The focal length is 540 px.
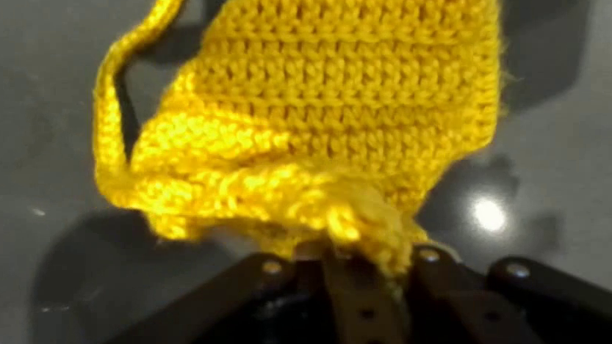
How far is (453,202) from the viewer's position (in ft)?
0.920

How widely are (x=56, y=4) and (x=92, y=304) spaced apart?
0.166m

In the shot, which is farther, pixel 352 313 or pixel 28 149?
pixel 28 149

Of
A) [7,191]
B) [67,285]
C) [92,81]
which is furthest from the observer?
[67,285]

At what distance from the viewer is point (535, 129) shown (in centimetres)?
26.4

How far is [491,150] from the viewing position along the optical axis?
268 mm

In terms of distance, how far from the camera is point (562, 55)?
24.8 cm

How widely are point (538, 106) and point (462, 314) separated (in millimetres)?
185

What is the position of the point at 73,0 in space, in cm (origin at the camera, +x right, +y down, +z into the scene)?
(-9.8, -7.3, 22.2)

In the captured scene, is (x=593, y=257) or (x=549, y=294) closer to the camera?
(x=549, y=294)

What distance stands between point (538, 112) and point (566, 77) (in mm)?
19

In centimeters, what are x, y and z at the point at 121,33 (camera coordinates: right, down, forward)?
(-8.0, -6.0, 23.0)

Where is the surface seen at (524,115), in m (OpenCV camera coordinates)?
(0.101, -0.026, 0.260)

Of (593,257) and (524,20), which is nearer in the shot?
(524,20)

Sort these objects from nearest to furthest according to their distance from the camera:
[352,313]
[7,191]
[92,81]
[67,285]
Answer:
1. [352,313]
2. [92,81]
3. [7,191]
4. [67,285]

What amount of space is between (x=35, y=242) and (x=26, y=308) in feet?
0.161

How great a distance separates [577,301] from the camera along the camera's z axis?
0.374ft

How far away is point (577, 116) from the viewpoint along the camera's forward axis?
262 mm

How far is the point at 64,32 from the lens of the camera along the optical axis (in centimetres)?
22.8

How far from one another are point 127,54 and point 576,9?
193 millimetres

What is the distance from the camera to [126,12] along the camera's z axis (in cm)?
22.6

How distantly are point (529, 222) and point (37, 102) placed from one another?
251 mm

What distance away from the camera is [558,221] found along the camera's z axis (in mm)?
289
